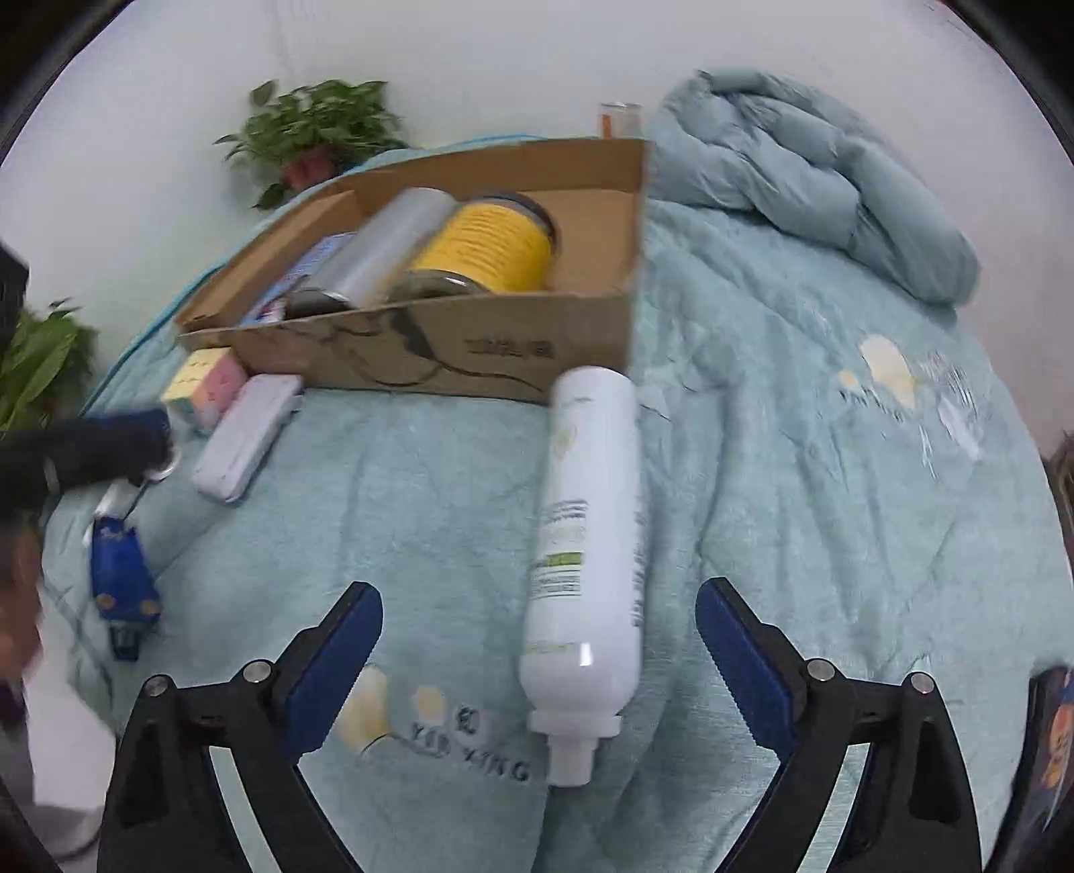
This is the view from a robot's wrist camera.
What should the robot do to move the white lotion bottle @ (579,668) to where the cardboard box @ (490,344) is? Give the distances along the camera's left/right, up/down and forward/back.
a) 3.9 centimetres right, 13.7 centimetres down, 8.9 centimetres forward
b) 3.9 centimetres left, 13.7 centimetres up, 8.9 centimetres forward
c) 3.9 centimetres left, 13.7 centimetres down, 8.9 centimetres forward
d) 3.9 centimetres right, 13.7 centimetres up, 8.9 centimetres forward

b)

Based on the photo, is the white lotion bottle narrow enough to grip with fingers that open to 7.2 centimetres?
a) Yes
b) No

a)

